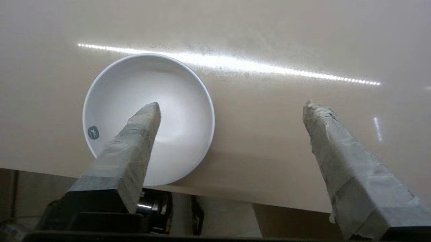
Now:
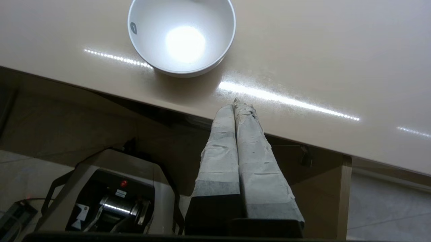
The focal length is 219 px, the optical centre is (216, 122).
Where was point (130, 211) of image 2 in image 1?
[151, 207]
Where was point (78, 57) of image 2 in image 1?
[47, 146]
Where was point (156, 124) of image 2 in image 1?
hidden
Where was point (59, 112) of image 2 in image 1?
hidden
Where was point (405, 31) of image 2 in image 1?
out of view
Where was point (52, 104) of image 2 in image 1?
hidden
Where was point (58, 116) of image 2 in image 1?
hidden
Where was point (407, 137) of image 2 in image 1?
out of view
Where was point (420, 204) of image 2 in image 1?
out of view
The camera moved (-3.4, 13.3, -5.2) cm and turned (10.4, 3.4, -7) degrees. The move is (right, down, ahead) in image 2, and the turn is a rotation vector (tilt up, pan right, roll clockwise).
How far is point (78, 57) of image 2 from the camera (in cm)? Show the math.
In image 1: (47, 146)
Lens distortion: small
Corrected for the turn = (47, 146) rotated by (-10.4, -3.4, 7) degrees = (15, 166)
Parallax in y = 166 − 57 = 109 px
Pixels from centre = 166 − 122 = 44 px
Depth = (focal length × move down − pixels from centre × move ahead) / parallax = (219 × 13.3 − 44 × (-5.2)) / 109 = (2912.7 − (-228.8)) / 109 = 3141.5 / 109 = 28.8 cm
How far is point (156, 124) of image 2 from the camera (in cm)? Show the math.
In image 1: hidden, so can't triangulate
Depth by eye ≈ 123.4 cm
